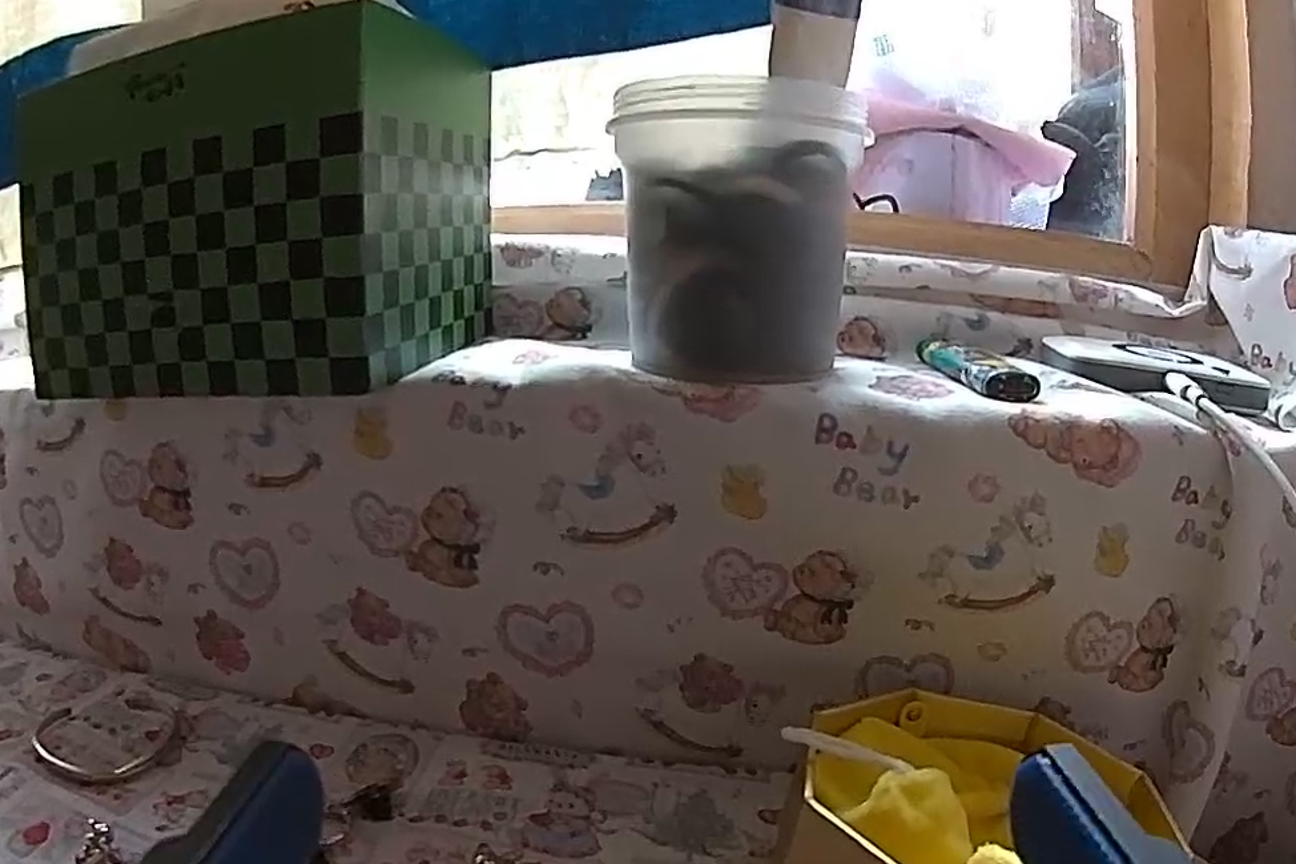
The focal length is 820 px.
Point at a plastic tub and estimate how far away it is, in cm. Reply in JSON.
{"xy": [737, 169], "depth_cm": 25.4}
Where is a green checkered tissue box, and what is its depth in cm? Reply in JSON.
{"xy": [257, 205], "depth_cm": 23.5}
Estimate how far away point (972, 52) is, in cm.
39.7
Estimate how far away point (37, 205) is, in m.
0.240
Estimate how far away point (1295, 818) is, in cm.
27.6
